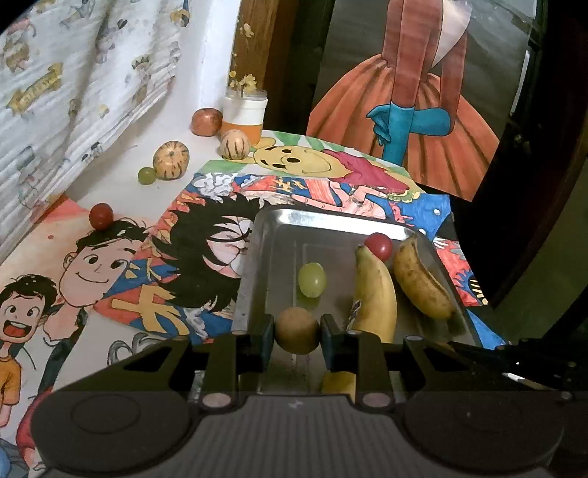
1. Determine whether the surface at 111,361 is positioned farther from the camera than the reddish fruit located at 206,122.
no
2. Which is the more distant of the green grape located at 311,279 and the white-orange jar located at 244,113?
the white-orange jar
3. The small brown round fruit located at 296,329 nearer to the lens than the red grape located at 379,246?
yes
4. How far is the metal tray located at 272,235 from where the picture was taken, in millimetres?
278 millimetres
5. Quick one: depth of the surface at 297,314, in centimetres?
13.5 centimetres
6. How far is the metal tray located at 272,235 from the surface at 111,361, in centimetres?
19.2 centimetres
